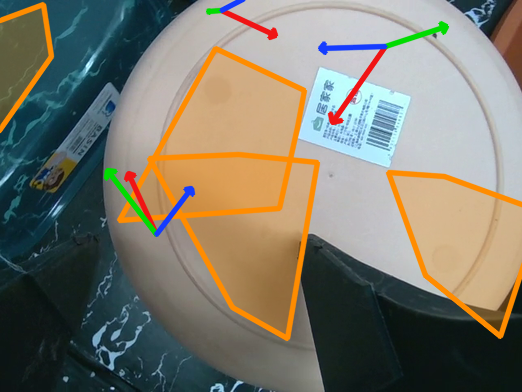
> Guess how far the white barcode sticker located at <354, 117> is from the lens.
About 15.4 cm.
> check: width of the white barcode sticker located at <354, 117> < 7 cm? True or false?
True
